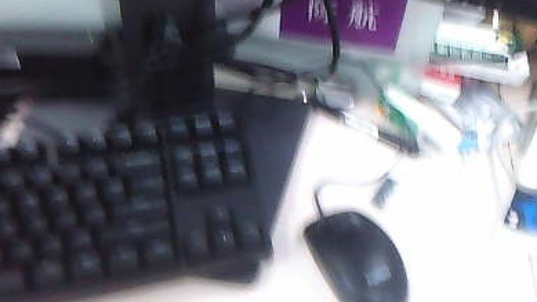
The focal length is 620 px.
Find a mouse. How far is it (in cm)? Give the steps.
Position in the image: (359, 266)
Endpoints: (331, 286), (395, 246)
Size in pixels = sqrt((395 - 331)^2 + (286 - 246)^2) = 75 px
Physical size: about 5.9 cm
Depth = focal length * physical size / size in pixels = 620 * 5.9 / 75 = 48.8 cm
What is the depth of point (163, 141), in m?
0.511
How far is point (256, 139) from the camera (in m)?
0.579
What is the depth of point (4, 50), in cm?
55.8
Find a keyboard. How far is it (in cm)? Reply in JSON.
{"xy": [69, 204], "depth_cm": 46.6}
